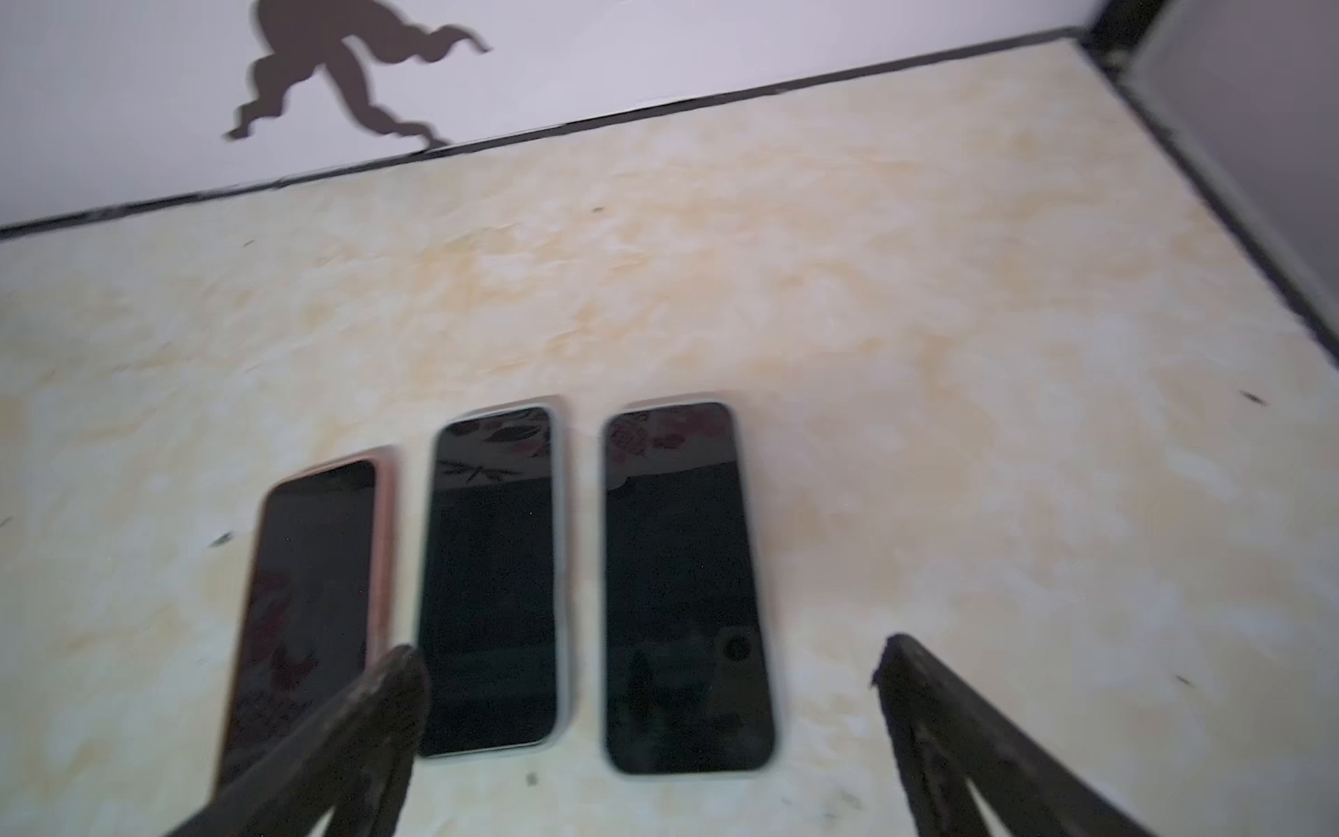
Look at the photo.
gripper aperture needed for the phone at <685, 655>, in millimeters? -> 67 millimeters
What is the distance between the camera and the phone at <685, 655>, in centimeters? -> 19.6 centimeters
